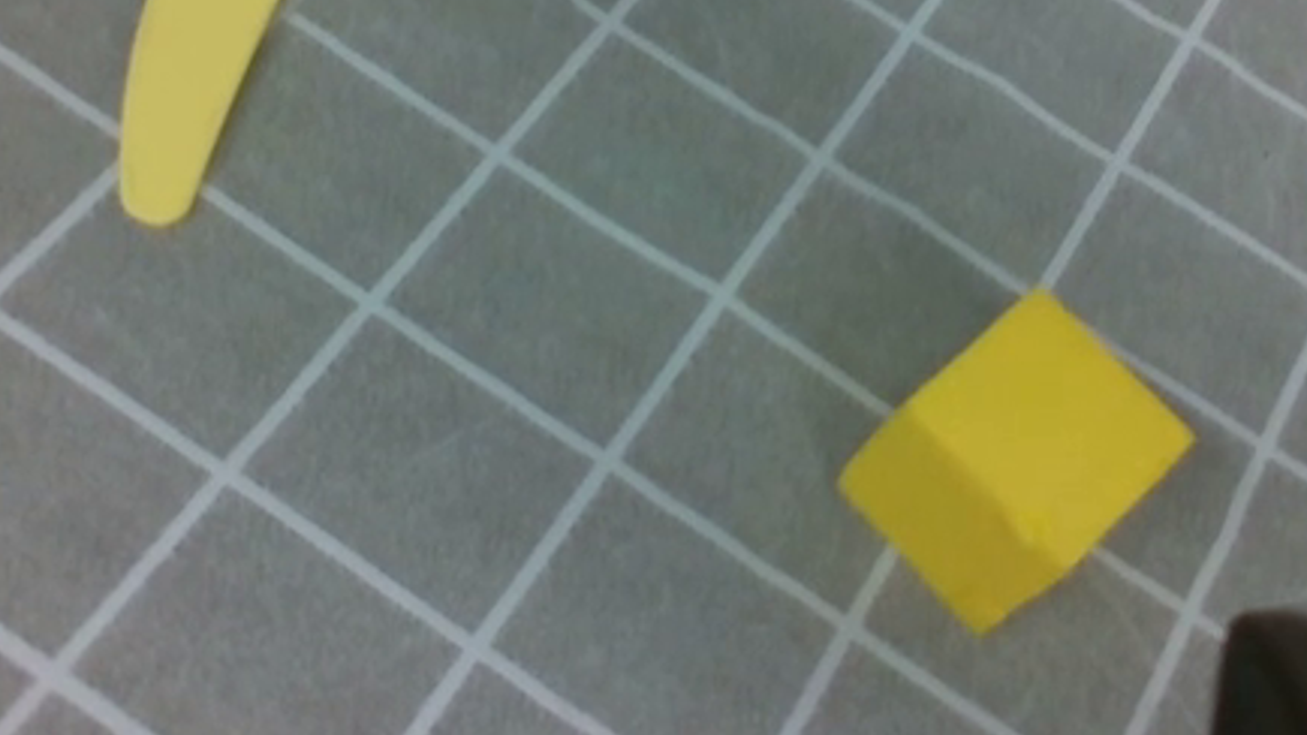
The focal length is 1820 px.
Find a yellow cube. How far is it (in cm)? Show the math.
Location: (1013, 459)
Edges: (913, 562), (1116, 359)
Size in the image = √((1116 − 913)² + (562 − 359)²) = 287 px
Actual size ≈ 4.6 cm
Distance from the camera = focal length × actual size / size in the image = 1820 × 4.6 / 287 = 29.2 cm
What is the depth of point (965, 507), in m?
0.282
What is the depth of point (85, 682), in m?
0.267
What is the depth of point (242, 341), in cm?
29.7
